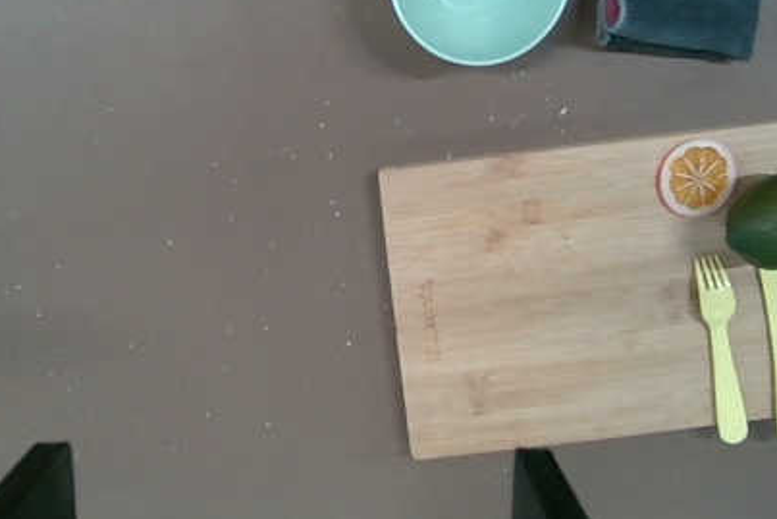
The cutting board at [552, 330] lies to the gripper's right.
The along-axis distance from the fingertips to the cutting board at [552, 330] works out to 15.9 inches.
